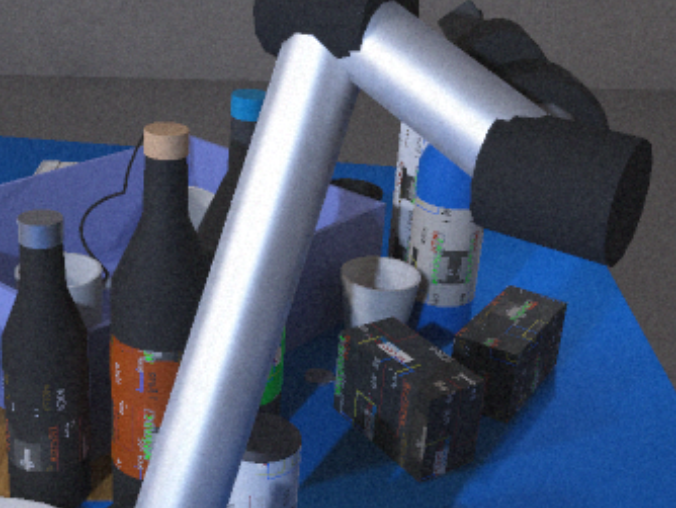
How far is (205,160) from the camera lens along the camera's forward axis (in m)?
1.236

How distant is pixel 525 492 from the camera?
0.849 metres

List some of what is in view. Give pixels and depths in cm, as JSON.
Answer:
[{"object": "box", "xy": [511, 347], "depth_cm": 92.3}, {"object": "bottle", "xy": [152, 306], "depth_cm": 70.5}]

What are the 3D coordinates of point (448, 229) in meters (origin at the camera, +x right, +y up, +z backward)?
(0.112, 0.025, -1.023)

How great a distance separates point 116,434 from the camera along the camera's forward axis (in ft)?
2.512

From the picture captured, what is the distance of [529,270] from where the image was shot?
49.41 inches

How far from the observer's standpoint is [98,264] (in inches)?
37.70

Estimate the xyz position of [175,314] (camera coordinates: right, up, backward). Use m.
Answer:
(-0.112, -0.042, -0.710)

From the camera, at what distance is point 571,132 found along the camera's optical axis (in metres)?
0.402

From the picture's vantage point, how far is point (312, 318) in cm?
104.6

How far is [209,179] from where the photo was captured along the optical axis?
1241 millimetres
